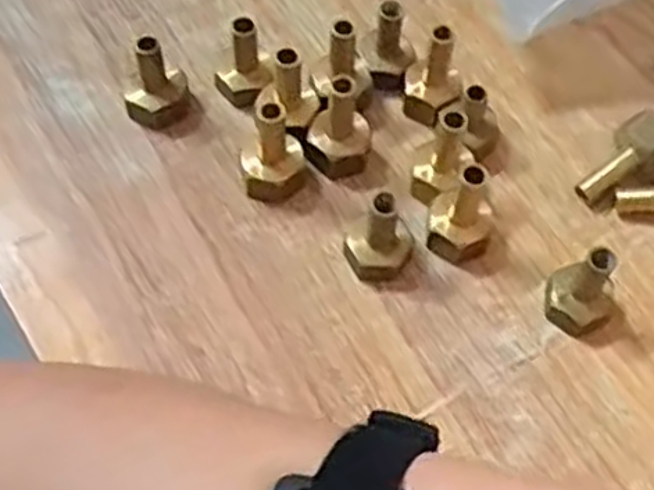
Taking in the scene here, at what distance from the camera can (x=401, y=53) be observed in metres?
0.369

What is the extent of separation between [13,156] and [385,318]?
0.155 metres

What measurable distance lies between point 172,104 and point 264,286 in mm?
85

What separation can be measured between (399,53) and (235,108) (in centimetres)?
6.9

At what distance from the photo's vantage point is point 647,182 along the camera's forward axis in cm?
35.0

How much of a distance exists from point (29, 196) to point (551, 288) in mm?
195

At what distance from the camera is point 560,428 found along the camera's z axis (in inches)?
12.21

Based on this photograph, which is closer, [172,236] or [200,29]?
[172,236]

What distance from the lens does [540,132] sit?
372 mm

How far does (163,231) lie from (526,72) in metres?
0.165

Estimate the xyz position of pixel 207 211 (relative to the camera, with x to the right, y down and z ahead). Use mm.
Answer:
(-44, -13, 352)

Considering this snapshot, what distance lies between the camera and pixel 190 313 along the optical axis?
0.331 metres

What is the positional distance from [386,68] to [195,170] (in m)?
0.087

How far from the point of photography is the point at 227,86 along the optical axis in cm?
37.7

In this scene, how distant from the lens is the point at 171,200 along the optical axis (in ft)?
1.169

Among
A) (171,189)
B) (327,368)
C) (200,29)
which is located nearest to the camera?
(327,368)

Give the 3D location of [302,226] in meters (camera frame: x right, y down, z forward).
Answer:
(-0.009, -0.007, 0.346)

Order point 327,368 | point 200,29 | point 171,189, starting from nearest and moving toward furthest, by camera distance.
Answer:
point 327,368 → point 171,189 → point 200,29

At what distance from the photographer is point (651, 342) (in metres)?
0.326

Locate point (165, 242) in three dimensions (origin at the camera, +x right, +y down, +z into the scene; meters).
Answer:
(-0.058, -0.001, 0.344)

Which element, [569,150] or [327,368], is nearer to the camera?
[327,368]

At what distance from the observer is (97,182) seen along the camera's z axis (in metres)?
0.358

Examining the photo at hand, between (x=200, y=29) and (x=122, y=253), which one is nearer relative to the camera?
(x=122, y=253)
